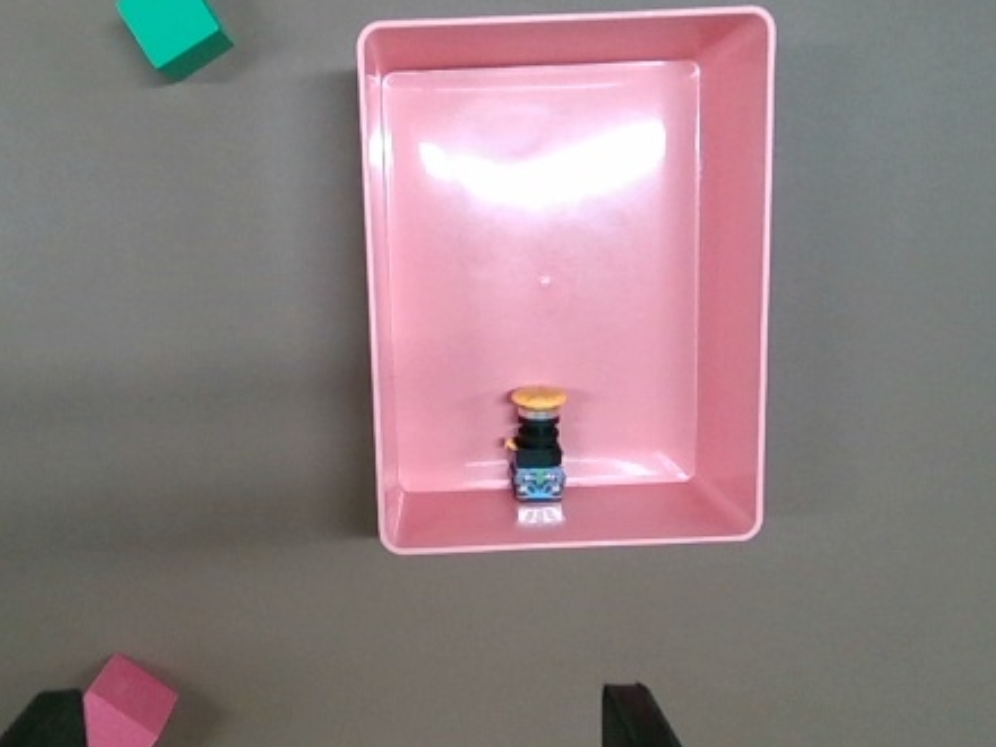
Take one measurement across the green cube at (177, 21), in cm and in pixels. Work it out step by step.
Actual size ≈ 4.8 cm
Edge pixels: (141, 45), (206, 2)
Size in pixels = sqrt((206 - 141)^2 + (45 - 2)^2) = 78 px
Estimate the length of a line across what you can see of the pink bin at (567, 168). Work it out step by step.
Actual size ≈ 32.8 cm
Edge pixels: (564, 17), (585, 544)
Size in pixels = sqrt((585 - 564)^2 + (544 - 17)^2) = 527 px
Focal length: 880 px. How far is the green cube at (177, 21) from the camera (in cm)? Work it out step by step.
Distance = focal length * actual size / size in pixels = 880 * 4.8 / 78 = 54.2 cm
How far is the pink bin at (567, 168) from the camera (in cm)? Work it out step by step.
Distance = focal length * actual size / size in pixels = 880 * 32.8 / 527 = 54.8 cm
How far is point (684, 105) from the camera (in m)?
0.599
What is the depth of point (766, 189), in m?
0.518
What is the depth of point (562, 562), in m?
0.660
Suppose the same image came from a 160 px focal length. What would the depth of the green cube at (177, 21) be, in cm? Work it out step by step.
Distance = focal length * actual size / size in pixels = 160 * 4.8 / 78 = 9.8 cm
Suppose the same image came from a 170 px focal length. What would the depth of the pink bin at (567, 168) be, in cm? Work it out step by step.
Distance = focal length * actual size / size in pixels = 170 * 32.8 / 527 = 10.6 cm
